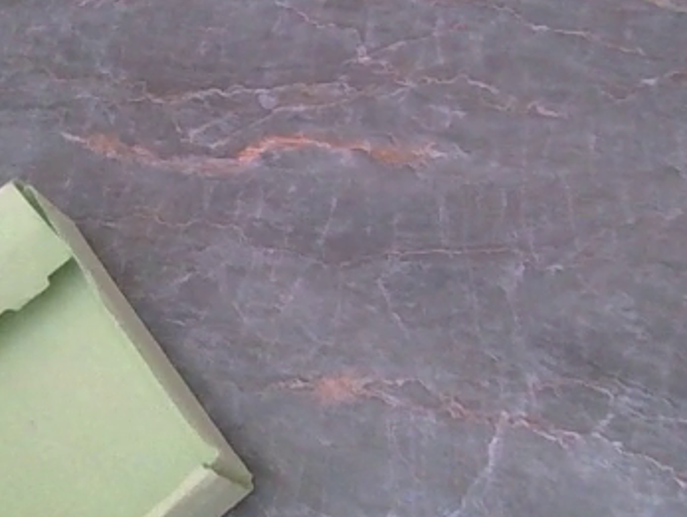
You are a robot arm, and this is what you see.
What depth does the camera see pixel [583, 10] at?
Maybe 33.5 centimetres.
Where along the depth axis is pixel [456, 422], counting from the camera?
27.9 centimetres from the camera.
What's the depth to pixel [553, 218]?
Close to 30.1 centimetres.
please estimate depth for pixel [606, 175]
30.3 centimetres.
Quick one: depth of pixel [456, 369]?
28.7 centimetres.
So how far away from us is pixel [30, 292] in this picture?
I'd estimate 32.3 centimetres.
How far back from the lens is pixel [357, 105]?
Maybe 34.0 centimetres.
